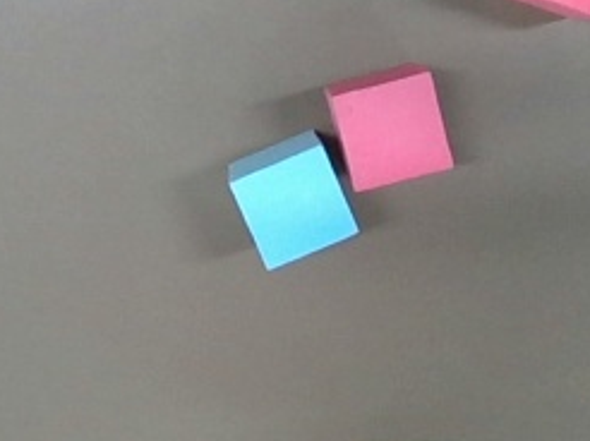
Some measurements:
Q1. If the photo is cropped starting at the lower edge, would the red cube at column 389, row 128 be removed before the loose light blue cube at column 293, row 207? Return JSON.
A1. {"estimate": "no"}

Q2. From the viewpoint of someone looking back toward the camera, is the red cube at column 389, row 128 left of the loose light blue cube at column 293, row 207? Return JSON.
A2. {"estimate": "yes"}

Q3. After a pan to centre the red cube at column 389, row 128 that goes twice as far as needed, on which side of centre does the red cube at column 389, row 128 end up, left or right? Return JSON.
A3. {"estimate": "left"}

